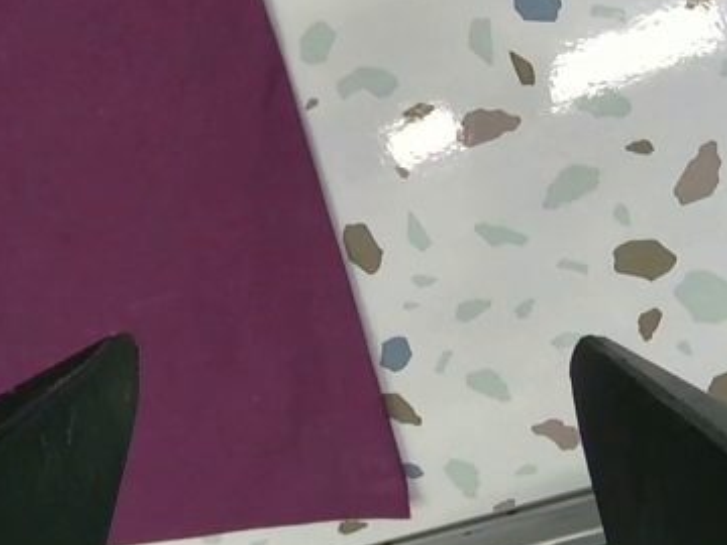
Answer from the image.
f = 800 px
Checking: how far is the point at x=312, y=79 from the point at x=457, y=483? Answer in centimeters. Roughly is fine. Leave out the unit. 18
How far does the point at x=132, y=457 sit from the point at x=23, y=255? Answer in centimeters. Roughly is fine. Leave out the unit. 10
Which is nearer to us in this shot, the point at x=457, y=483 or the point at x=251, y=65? point at x=251, y=65
